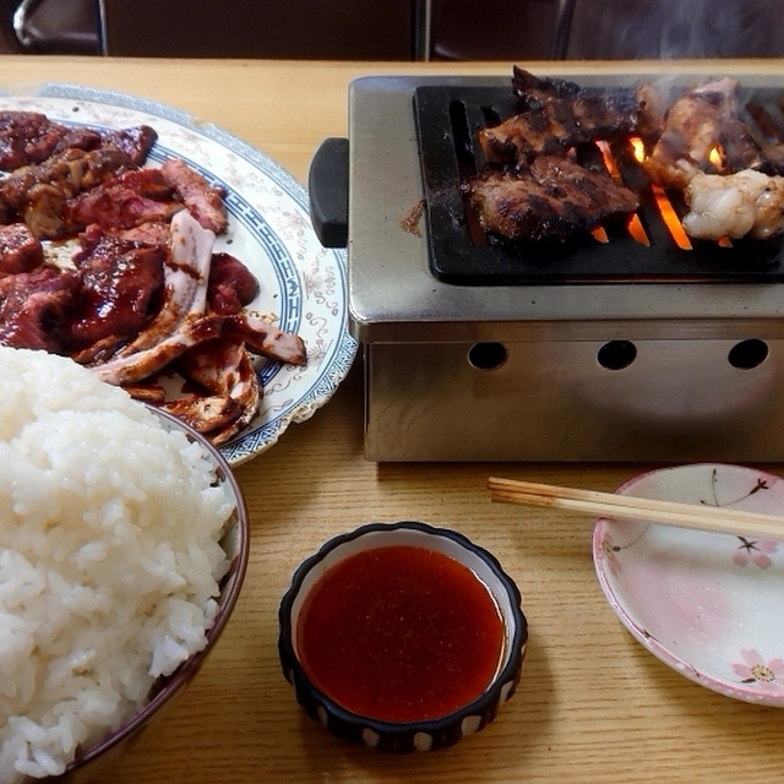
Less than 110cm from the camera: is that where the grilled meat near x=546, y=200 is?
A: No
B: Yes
B: Yes
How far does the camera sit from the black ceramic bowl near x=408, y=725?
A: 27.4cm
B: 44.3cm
B: 44.3cm
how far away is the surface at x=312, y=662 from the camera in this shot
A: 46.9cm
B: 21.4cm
A: 46.9cm
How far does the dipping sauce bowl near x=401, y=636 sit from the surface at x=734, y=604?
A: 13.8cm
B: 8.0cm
A: 13.8cm
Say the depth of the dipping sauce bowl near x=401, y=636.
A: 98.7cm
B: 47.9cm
B: 47.9cm
